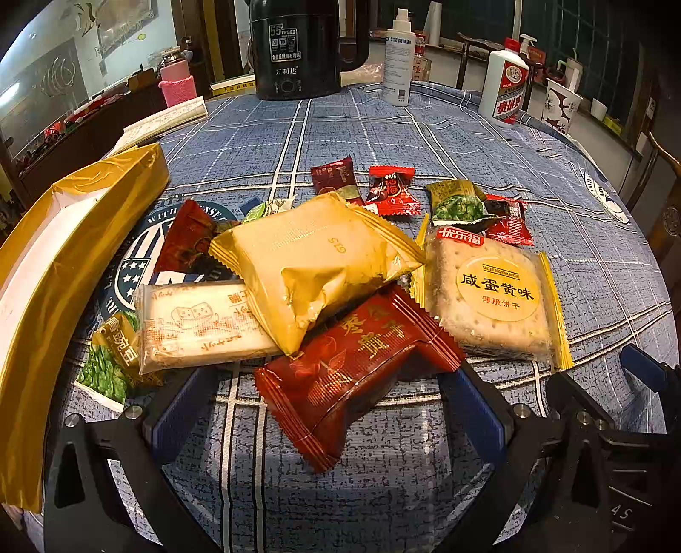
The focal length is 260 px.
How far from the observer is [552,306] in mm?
108

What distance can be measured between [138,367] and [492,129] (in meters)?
0.502

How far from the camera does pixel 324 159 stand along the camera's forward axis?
21.8 cm

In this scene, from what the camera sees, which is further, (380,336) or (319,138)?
(319,138)

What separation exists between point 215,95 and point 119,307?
0.693 metres

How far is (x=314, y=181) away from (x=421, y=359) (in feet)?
0.496

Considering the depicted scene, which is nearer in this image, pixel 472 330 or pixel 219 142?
pixel 472 330

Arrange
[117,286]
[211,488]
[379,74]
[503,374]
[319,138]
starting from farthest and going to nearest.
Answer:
[379,74] > [319,138] > [117,286] > [503,374] > [211,488]

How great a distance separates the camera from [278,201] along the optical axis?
0.561 feet

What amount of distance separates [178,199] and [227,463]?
0.201 meters

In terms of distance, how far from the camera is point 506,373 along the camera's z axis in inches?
4.10

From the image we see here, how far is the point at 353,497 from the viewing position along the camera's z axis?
7.7 cm

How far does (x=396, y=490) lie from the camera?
7.8cm

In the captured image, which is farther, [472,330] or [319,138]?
[319,138]

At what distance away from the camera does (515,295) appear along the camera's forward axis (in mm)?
110

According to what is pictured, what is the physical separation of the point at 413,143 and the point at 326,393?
0.867ft

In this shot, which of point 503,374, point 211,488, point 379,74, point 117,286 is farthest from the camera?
point 379,74

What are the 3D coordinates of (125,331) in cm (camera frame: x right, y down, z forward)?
(-8.5, 2.2, 8.4)

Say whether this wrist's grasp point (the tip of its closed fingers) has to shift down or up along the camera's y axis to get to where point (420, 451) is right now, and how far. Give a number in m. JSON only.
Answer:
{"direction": "down", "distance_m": 0.037}

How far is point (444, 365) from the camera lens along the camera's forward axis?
0.087 metres

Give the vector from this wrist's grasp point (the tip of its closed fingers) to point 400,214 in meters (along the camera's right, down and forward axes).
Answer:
(0.047, -0.076, 0.030)

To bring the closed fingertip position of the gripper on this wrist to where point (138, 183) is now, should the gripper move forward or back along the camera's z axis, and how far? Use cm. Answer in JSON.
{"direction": "forward", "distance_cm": 2.7}

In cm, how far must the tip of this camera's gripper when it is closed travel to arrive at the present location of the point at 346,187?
10.5

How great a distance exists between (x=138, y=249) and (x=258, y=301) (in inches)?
5.35

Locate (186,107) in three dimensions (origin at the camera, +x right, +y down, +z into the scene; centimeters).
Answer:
(-28.5, -34.6, 38.9)

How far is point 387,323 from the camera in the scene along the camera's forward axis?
0.092 metres

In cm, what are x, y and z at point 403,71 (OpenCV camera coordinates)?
(11.4, -31.3, 29.1)
